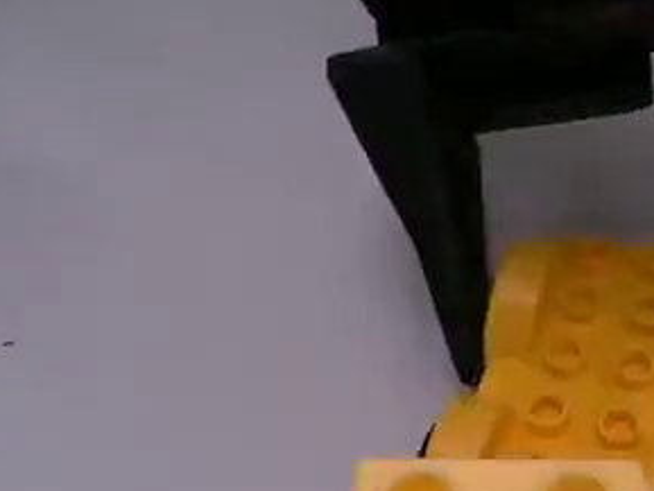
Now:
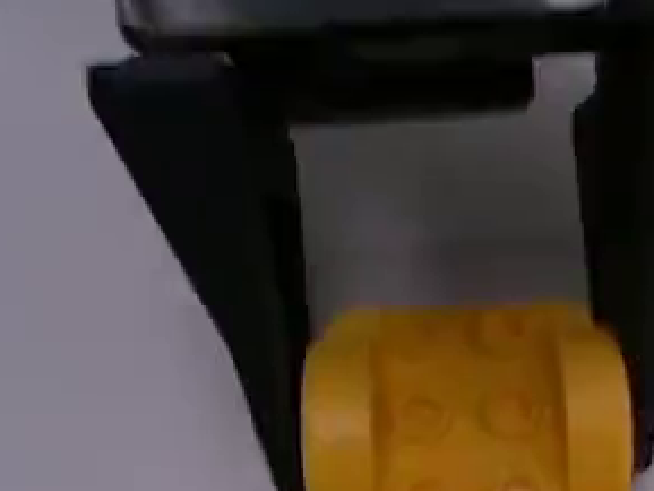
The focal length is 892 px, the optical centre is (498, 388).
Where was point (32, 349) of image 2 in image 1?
[203, 389]
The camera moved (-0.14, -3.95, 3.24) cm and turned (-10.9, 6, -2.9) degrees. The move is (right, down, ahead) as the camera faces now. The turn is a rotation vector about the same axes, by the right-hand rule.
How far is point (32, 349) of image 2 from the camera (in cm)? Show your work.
In image 1: (203, 389)
Lens distortion: small
Without the rotation = (203, 389) rotated by (10.9, -6, 2.9) degrees = (93, 195)
Parallax in y = 195 - 349 = -154 px
Pixels from centre = 195 - 388 = -193 px
Depth = (focal length · move down - pixels from centre · move ahead) / parallax = (892 · (-3.95) - (-193) · 3.24) / (-154) = (-3523.4 - (-625.32)) / (-154) = -2898.08 / (-154) = 18.8 cm
